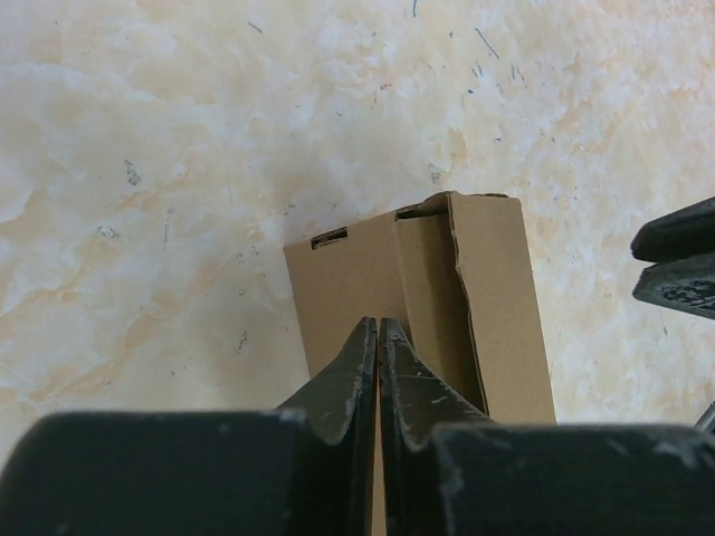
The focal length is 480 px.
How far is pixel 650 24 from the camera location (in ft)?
1.32

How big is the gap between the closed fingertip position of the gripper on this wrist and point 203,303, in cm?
9.0

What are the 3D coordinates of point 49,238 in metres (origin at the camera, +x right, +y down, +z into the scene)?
(-0.113, -0.011, 0.181)

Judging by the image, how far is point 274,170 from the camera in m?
0.23

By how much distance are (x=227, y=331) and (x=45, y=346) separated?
65 mm

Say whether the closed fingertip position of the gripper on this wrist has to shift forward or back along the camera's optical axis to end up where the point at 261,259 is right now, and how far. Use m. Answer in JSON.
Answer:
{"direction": "forward", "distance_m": 0.070}

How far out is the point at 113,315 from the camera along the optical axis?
0.618 feet

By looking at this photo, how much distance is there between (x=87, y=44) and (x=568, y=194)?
28.8 centimetres

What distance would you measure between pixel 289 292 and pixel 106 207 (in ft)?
0.27

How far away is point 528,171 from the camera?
31.0 cm

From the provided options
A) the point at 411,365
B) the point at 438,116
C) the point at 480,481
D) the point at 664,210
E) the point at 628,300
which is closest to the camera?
the point at 480,481

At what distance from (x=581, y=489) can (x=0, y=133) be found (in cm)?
21.3

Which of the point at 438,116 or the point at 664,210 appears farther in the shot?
the point at 664,210

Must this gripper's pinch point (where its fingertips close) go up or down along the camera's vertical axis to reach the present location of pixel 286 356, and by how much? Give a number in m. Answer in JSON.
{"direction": "down", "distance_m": 0.021}

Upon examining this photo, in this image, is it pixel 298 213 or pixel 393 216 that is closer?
pixel 393 216

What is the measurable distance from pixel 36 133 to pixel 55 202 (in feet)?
0.09

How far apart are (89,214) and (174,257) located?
3.4 cm

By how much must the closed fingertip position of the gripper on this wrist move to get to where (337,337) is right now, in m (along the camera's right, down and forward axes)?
(-0.014, 0.008, 0.043)

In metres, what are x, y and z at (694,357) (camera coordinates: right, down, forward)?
(0.282, 0.075, 0.389)

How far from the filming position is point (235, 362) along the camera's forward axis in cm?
20.9

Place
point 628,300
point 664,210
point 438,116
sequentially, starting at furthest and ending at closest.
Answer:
point 664,210
point 628,300
point 438,116

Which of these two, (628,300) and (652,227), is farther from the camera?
(628,300)

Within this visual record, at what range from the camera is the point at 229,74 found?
8.63 inches

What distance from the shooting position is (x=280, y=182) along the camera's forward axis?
22.6 cm

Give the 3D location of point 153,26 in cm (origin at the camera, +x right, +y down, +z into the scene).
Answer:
(-8.6, -10.2, 20.5)

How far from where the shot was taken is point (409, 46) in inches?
10.66

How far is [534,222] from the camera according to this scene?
0.31 meters
